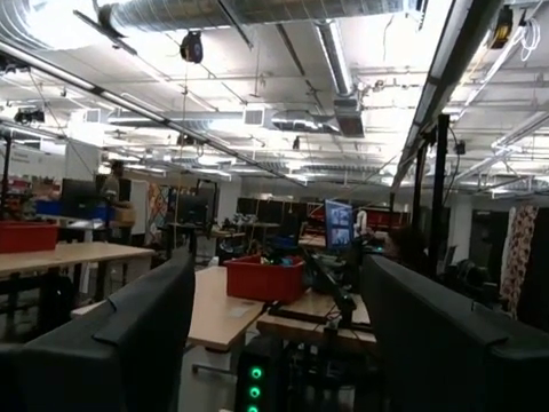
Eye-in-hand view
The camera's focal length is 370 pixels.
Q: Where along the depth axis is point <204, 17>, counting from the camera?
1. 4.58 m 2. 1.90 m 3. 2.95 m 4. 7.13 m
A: 3
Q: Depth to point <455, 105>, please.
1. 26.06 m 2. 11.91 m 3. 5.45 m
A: 3
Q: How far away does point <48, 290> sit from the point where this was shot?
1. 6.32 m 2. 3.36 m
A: 2
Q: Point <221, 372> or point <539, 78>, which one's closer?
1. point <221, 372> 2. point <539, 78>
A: 1
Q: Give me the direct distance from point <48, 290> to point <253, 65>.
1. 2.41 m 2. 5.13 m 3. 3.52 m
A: 3
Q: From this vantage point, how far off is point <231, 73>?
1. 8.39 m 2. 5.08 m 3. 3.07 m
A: 2
